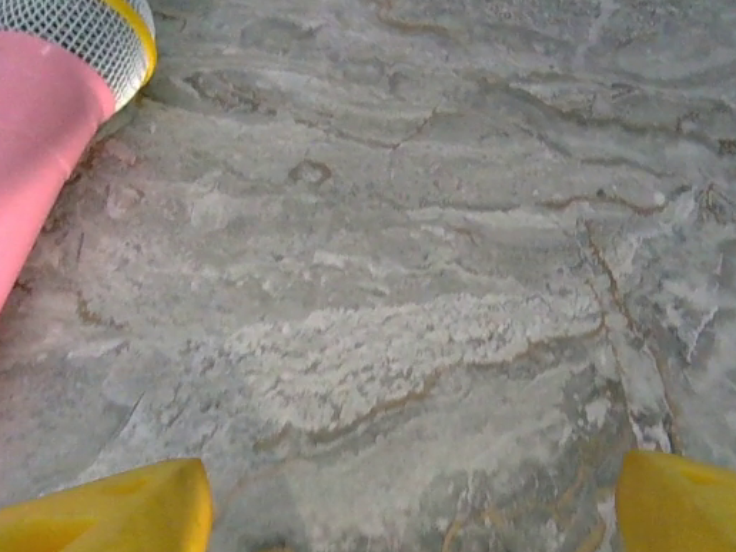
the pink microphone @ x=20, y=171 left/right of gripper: left
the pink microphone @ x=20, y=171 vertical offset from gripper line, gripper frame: 3.2 centimetres up
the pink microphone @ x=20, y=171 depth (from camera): 15.1 centimetres
